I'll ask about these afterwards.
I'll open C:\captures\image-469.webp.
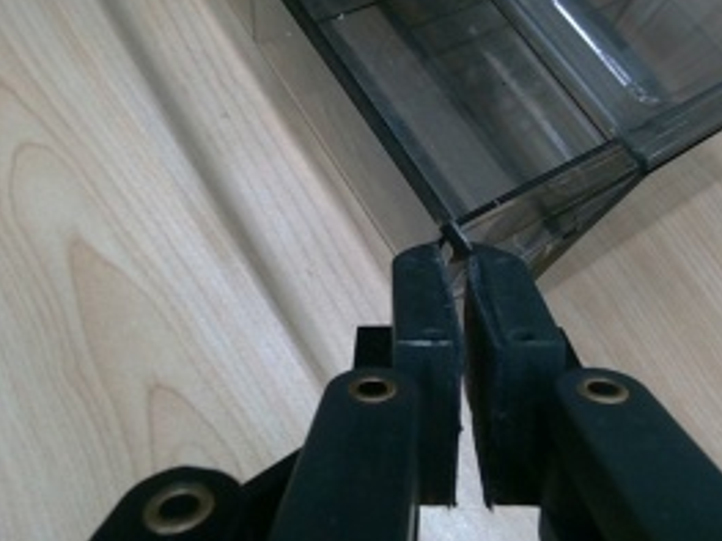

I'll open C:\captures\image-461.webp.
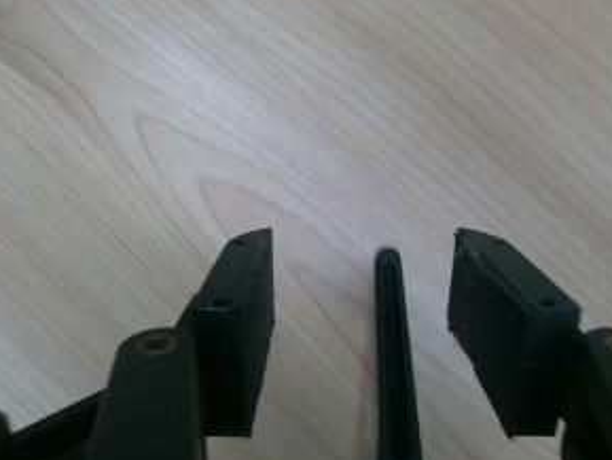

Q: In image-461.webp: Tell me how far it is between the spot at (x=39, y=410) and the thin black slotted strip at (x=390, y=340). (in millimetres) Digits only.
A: 104
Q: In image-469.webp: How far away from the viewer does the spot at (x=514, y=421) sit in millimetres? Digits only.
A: 75
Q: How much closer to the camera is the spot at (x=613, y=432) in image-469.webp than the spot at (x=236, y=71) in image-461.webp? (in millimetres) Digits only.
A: 91
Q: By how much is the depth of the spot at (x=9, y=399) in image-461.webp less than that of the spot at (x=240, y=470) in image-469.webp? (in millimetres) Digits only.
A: 46
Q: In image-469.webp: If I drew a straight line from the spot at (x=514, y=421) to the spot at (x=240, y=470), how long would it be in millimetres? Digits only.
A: 124
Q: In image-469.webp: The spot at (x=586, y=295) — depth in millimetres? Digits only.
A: 209
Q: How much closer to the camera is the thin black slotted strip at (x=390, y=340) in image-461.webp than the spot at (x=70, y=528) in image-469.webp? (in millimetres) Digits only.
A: 33
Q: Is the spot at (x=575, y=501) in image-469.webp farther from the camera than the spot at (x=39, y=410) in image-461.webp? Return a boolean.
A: false
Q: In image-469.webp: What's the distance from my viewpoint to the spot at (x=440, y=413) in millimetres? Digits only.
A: 78
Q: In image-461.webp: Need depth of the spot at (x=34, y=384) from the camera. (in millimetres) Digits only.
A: 134
